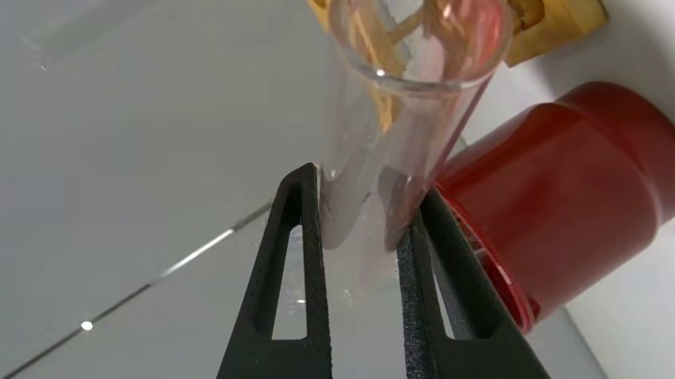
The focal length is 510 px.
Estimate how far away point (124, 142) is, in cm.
40.4
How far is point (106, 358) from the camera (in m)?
0.423
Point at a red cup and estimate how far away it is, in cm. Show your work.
Pixel: (565, 187)
Endpoints: (519, 114), (622, 263)
Apparent span = sqrt((622 - 519)^2 + (263 - 114)^2) = 181 px
Physical span: about 7.3 cm
Distance from the camera = focal length * physical span / apparent span = 510 * 7.3 / 181 = 20.6 cm
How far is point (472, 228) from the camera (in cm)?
18.8
